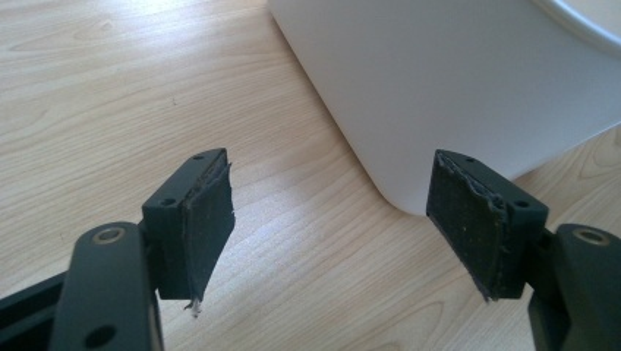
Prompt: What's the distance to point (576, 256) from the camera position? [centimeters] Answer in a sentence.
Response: From the look of it, point (576, 256) is 6.0 centimetres from the camera.

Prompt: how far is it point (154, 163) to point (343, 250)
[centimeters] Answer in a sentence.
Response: Point (343, 250) lies at a distance from point (154, 163) of about 13.1 centimetres.

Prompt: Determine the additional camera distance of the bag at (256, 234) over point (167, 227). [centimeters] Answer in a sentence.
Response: I can't see the bag here.

